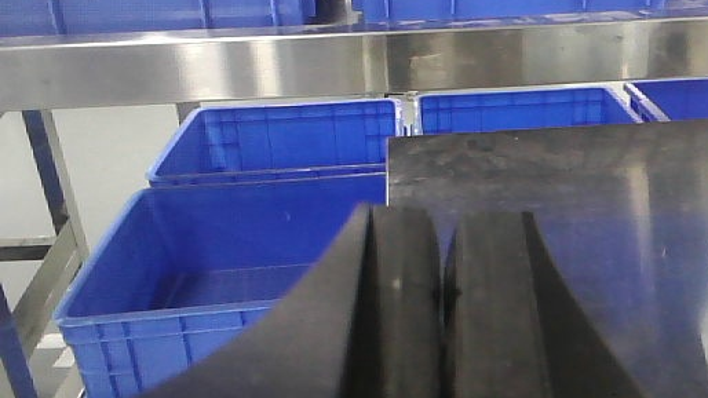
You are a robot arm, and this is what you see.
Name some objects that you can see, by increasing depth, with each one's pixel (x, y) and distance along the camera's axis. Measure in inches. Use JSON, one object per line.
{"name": "blue plastic bin", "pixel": [470, 112], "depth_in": 55.3}
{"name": "blue plastic bin", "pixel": [221, 145], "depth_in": 55.9}

